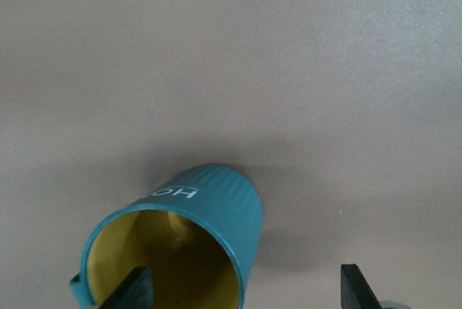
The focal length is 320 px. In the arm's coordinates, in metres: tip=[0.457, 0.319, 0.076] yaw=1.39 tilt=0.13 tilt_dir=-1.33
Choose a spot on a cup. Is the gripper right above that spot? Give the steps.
Cup: pixel (193, 231)
Spot straight below the gripper: (246, 271)
Offset right in the image ≈ -0.049 m
Offset up in the image ≈ -0.006 m (as if seen from straight overhead; perspective puts the point's pixel above the landing spot)
Image right, in the arm's axes = (cos(yaw), sin(yaw)) = (cos(1.39), sin(1.39)) = (0.180, 0.984)
Image up, in the arm's axes = (-sin(yaw), cos(yaw)) = (-0.984, 0.180)
Move = offset right × image right + offset up × image up = -0.049 × (0.180, 0.984) + (-0.006) × (-0.984, 0.180) = (-0.003, -0.049) m
Goal = tip + move = (0.457, 0.319) + (-0.003, -0.049) = (0.454, 0.270) m
Length of the move = √((-0.003)² + (-0.049)²) = 0.049 m
Lined up (within 0.02 m)? 0.049 ≥ 0.02, so no
